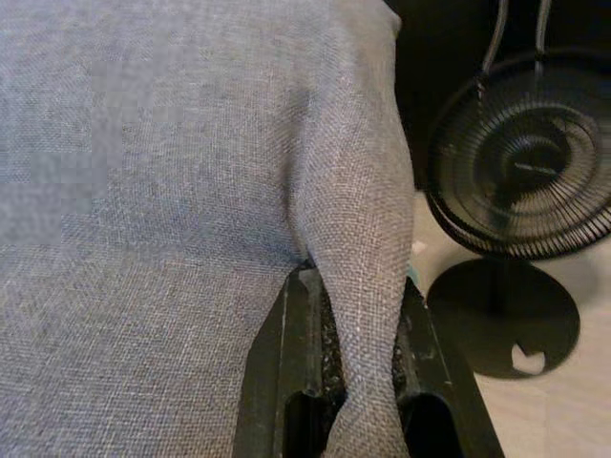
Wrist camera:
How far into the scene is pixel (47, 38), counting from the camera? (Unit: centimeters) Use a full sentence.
In camera coordinates, pixel (47, 38) has a depth of 12.4 cm.
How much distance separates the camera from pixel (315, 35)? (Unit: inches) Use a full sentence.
Pixel (315, 35) lies at roughly 5.0 in from the camera.
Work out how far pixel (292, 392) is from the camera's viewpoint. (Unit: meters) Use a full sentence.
Pixel (292, 392) appears at a camera distance of 0.061 m.
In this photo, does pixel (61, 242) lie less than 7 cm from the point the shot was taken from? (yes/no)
no
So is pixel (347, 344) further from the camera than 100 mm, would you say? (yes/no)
no
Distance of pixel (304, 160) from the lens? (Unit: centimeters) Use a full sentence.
Pixel (304, 160) appears at a camera distance of 10.3 cm.
